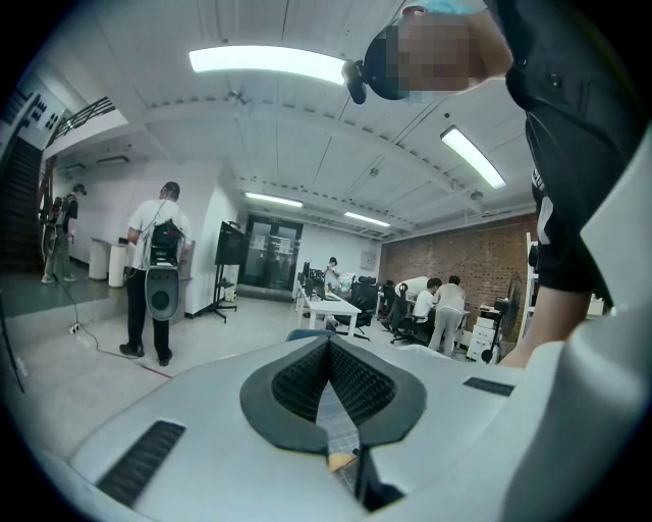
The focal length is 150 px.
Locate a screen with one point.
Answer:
(231, 246)

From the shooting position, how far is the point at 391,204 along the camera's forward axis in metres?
3.230

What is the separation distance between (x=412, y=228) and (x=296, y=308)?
3.849 metres

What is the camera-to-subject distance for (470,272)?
2.469 m

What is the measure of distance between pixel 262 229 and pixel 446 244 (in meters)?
5.085

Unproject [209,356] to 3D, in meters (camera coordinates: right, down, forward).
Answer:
(-1.321, 1.091, 1.309)

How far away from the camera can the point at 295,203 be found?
2874 millimetres

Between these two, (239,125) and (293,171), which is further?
(293,171)

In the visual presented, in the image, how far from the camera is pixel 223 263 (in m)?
2.307

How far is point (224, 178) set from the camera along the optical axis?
2.362 meters

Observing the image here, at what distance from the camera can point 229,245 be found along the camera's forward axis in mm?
2443

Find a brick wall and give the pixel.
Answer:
[469, 260]

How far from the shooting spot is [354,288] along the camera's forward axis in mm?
2719

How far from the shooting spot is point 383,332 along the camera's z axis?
3008 mm

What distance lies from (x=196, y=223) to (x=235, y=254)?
38.64 inches

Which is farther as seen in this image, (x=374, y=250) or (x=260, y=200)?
(x=374, y=250)

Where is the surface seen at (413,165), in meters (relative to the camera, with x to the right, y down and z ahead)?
(1.105, -1.205, 1.644)

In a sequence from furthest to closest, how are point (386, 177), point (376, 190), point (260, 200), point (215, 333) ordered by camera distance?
1. point (260, 200)
2. point (376, 190)
3. point (386, 177)
4. point (215, 333)

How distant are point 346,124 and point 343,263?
4.040 m
